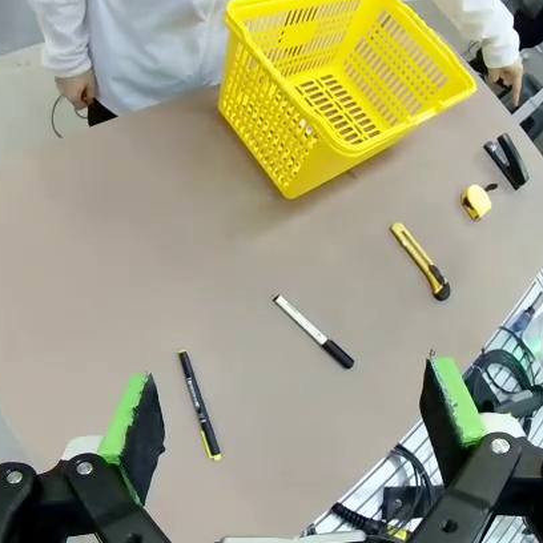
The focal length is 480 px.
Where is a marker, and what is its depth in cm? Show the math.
Pixel: (302, 322)
Endpoints: (276, 296), (352, 366)
Span in pixels = √((352 − 276)² + (366 − 296)²) = 103 px
True span ≈ 13.8 cm
Distance = focal length × true span ÷ span in pixels = 480 × 13.8 ÷ 103 = 64.3 cm
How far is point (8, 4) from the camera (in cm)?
179.6
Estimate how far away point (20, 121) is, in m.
1.577
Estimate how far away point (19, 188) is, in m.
0.567
